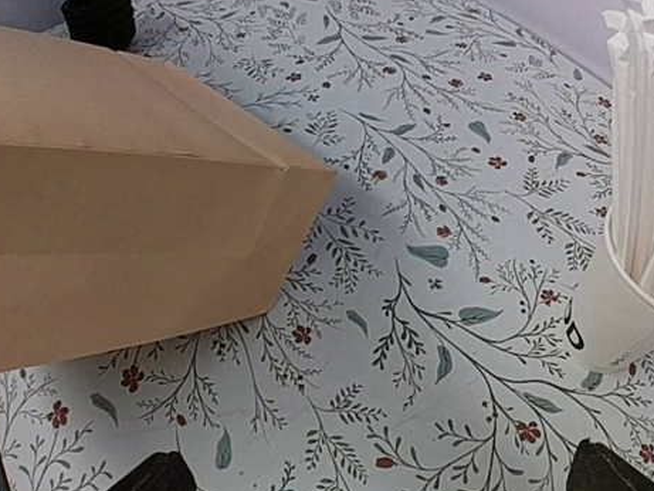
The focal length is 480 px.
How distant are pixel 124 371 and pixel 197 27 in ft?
1.533

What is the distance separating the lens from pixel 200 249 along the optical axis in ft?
0.792

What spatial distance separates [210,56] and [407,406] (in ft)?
1.484

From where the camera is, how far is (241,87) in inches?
19.55

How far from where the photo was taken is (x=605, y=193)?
1.279 ft

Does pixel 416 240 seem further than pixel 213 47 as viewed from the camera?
No

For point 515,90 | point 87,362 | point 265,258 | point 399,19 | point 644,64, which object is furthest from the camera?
point 399,19

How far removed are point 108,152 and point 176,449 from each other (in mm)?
196

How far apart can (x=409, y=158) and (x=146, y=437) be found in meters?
0.310

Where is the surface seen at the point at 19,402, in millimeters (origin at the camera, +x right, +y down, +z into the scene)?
(-227, 114, 294)

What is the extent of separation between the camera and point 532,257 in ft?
1.159

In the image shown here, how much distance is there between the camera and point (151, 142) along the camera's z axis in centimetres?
19.3

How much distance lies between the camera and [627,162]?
185 millimetres

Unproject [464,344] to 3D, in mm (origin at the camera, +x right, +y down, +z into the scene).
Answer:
(92, 67, 314)

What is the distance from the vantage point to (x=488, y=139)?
0.435m

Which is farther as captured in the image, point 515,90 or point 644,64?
point 515,90

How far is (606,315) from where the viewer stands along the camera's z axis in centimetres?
24.0

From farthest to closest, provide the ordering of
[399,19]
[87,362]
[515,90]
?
[399,19], [515,90], [87,362]

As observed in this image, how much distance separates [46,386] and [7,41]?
232mm

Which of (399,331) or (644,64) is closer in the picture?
(644,64)

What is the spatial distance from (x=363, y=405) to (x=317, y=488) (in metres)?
0.061

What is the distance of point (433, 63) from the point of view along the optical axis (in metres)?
0.514

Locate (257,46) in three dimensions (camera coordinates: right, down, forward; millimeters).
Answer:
(-87, -239, 547)
